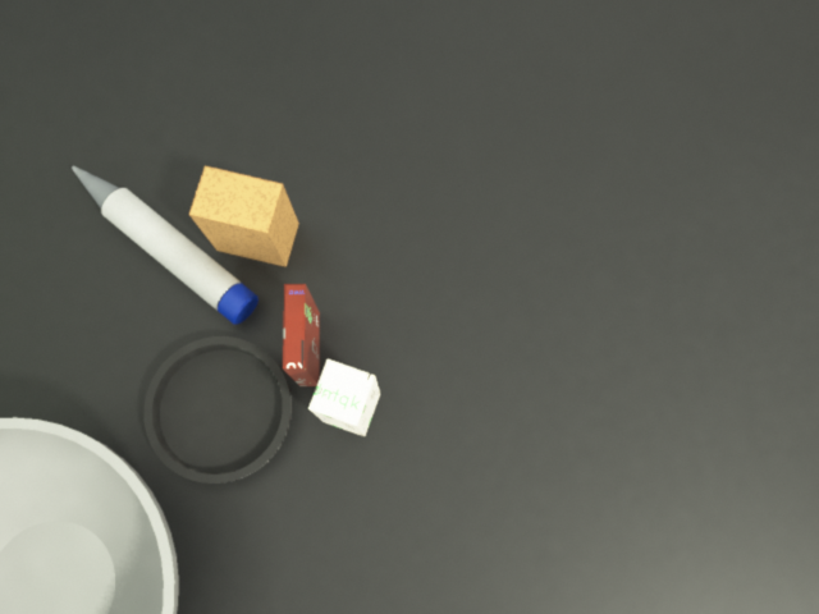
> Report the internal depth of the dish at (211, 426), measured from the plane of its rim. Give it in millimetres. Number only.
8
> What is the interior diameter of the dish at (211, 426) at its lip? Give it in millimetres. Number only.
60
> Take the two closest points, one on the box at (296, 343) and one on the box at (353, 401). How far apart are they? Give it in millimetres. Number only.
8
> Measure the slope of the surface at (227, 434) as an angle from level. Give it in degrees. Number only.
0
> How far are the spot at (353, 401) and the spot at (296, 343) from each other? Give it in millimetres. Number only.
34
